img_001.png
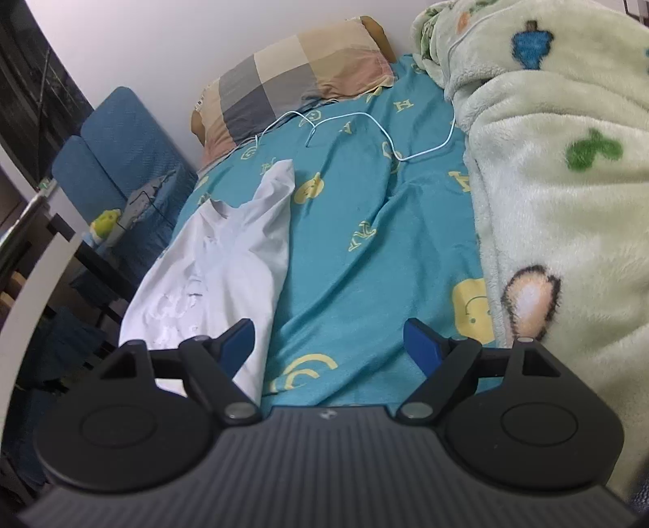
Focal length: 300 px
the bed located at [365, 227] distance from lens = 389 mm.
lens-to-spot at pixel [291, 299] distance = 366 mm.
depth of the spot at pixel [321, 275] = 370 mm.
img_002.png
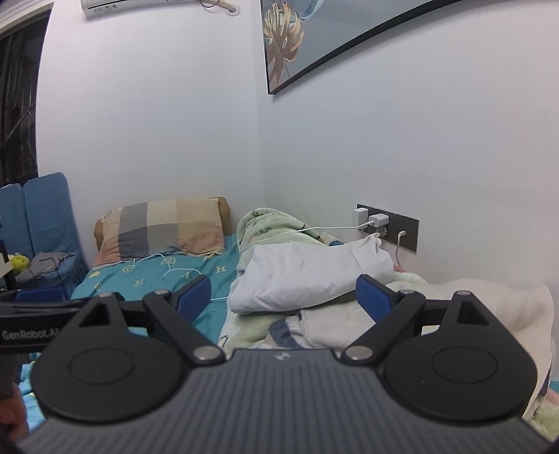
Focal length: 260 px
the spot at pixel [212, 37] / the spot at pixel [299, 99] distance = 922 mm.
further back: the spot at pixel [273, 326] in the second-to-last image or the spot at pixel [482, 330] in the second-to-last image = The spot at pixel [273, 326] in the second-to-last image.
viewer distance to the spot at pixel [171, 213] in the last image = 1309 mm.
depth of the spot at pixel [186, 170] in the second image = 1497 mm.
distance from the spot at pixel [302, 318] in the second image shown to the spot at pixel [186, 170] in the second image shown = 1339 mm.
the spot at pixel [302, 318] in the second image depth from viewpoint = 400 mm.
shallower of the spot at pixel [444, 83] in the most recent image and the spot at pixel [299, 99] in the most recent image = The spot at pixel [444, 83] in the most recent image.
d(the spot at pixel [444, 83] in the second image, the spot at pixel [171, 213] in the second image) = 1328 mm.
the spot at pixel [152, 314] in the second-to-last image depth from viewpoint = 464 mm.
